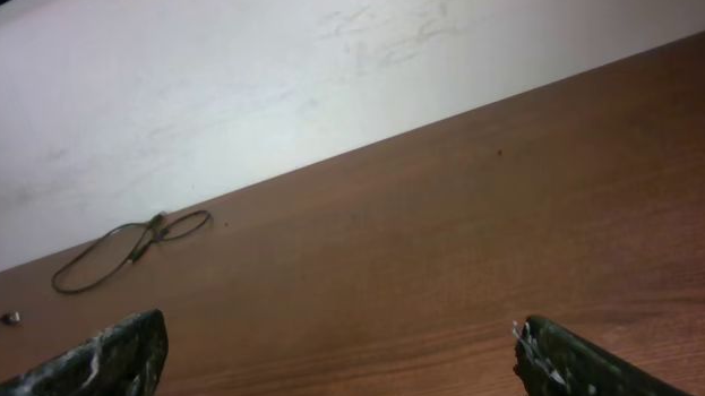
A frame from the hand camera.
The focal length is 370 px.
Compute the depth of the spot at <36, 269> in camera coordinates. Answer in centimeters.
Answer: 69.1cm
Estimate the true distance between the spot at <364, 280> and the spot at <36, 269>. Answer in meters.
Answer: 0.707m
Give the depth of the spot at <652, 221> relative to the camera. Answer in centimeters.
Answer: 29.8cm
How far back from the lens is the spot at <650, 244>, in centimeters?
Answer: 28.1cm
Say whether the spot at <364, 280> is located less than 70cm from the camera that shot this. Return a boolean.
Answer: True
